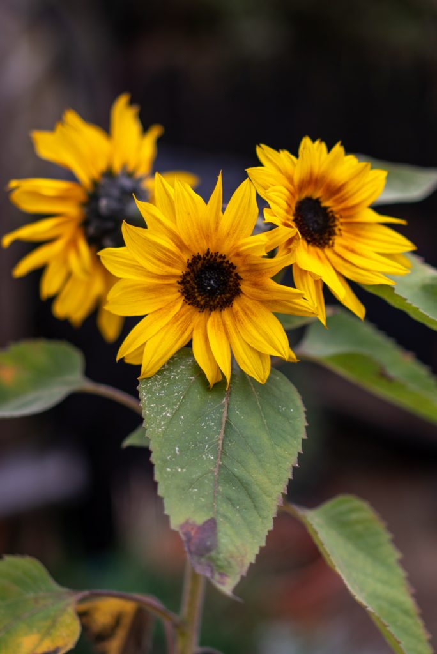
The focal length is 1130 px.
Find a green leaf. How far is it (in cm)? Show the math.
Pixel: (222, 459)
Edge pixels: (190, 351), (231, 591)
Apparent size = sqrt((231 - 190)**2 + (591 - 351)**2) = 243 px
True size ~ 9.8 cm
Depth = focal length * true size / apparent size = 1130 * 9.8 / 243 = 45.6 cm
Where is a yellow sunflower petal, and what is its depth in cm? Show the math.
Pixel: (125, 134)
Edge pixels: (125, 92), (127, 169)
Apparent size = sqrt((127 - 125)**2 + (169 - 92)**2) = 77 px
True size ~ 4.2 cm
Depth = focal length * true size / apparent size = 1130 * 4.2 / 77 = 61.6 cm
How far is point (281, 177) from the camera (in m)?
0.482
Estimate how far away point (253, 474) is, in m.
0.457
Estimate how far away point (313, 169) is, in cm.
49.0
